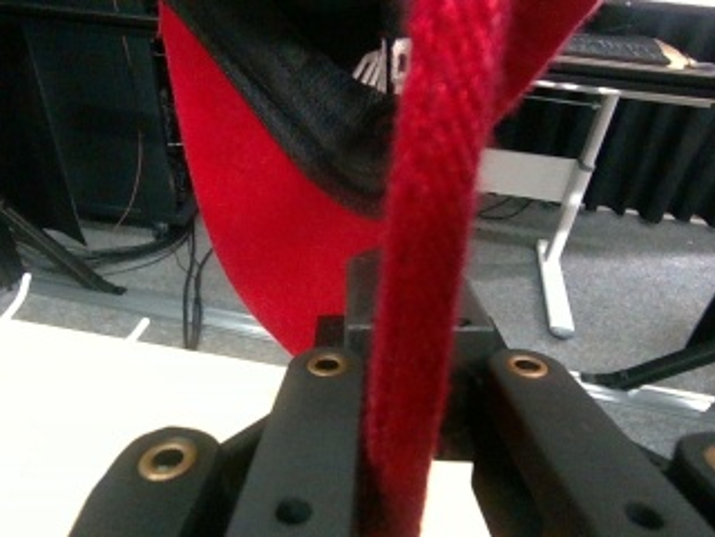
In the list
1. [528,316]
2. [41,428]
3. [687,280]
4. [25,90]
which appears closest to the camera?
[41,428]

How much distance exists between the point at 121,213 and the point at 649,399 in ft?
5.457

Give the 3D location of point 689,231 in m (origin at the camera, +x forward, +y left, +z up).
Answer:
(2.042, -1.389, 0.155)

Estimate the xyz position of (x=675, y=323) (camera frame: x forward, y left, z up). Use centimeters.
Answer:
(155.0, -101.1, -17.4)

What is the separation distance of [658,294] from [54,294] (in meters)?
1.942

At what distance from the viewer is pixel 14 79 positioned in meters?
1.100

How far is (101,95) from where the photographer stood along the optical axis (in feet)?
4.459

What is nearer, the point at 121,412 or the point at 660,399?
the point at 121,412

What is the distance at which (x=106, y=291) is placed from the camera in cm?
143.9

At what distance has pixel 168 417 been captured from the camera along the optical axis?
43.5cm

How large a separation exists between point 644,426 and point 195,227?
1.505 metres

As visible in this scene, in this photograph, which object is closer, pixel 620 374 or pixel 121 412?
pixel 121 412

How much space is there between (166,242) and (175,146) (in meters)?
0.326

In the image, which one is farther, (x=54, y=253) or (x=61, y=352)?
(x=54, y=253)

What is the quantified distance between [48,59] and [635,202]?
7.195 ft

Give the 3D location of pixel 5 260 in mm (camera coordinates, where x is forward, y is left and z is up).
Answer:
(1399, 1034, 23)

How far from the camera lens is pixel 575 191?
152.7cm

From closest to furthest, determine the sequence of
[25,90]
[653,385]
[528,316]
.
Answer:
1. [25,90]
2. [653,385]
3. [528,316]

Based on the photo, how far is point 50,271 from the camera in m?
1.474

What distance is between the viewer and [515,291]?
1605 millimetres

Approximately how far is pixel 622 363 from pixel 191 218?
1436 millimetres

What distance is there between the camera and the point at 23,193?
4.277ft

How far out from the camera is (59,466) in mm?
389
